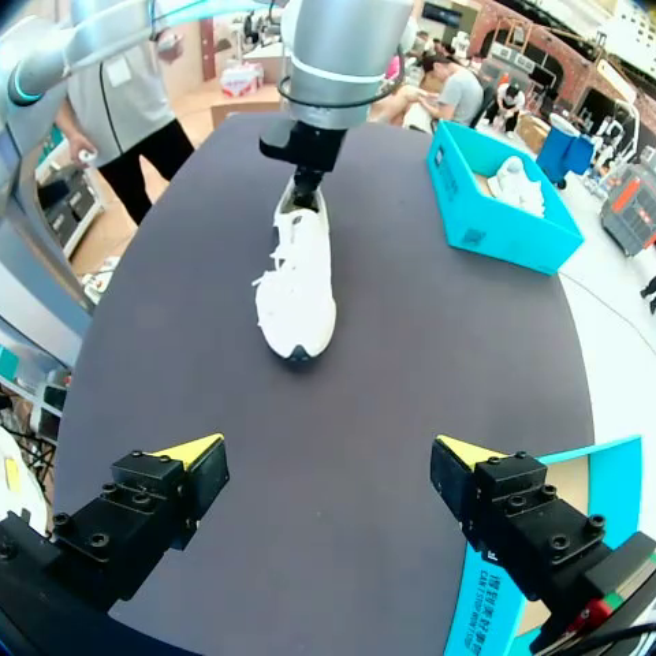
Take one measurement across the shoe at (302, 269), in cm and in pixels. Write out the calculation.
Real size ≈ 9.1 cm
Edges: (263, 274), (331, 267)
Size in pixels = √((331 − 263)² + (274 − 267)²) = 68 px
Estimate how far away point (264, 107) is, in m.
1.532
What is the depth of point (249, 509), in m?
0.301
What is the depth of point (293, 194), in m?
0.392
